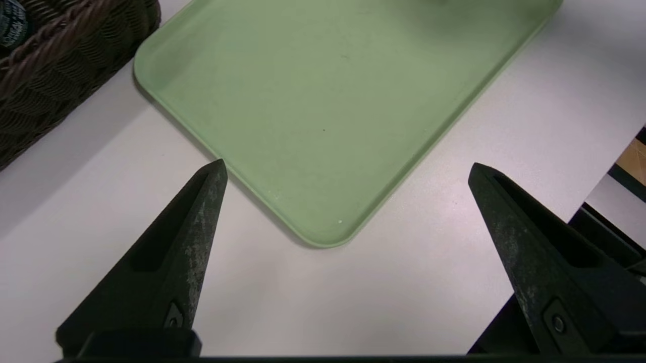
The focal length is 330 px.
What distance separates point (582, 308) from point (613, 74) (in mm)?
383

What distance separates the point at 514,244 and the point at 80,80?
33.9 centimetres

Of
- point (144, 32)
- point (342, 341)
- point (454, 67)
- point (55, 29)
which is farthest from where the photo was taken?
point (454, 67)

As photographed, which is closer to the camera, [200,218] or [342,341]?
[200,218]

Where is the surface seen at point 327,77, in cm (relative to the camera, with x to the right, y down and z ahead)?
(0.5, -10.4, 31.9)

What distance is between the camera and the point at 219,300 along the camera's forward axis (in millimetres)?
281

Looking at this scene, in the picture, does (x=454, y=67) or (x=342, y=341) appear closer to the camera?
(x=342, y=341)

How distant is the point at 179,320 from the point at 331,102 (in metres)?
0.265

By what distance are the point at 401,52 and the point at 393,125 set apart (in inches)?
3.08

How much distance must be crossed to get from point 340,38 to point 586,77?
0.255 metres

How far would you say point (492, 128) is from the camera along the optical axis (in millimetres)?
317

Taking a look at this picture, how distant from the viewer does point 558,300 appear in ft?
0.252

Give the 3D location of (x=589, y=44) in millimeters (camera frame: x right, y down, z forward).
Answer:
(279, -146, 336)

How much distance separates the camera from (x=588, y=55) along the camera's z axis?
1.095 feet

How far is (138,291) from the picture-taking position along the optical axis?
0.069 m

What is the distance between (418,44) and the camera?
0.328m

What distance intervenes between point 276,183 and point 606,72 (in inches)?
13.97

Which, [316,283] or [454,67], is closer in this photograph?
[316,283]

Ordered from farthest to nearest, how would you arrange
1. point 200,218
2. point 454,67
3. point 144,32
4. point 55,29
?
1. point 454,67
2. point 144,32
3. point 55,29
4. point 200,218

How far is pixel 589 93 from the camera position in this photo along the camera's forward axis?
0.327m

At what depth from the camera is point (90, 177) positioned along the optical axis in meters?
0.297

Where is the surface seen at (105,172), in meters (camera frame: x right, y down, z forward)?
(-0.200, -0.010, 0.298)

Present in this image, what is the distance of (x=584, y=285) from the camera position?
0.070 meters
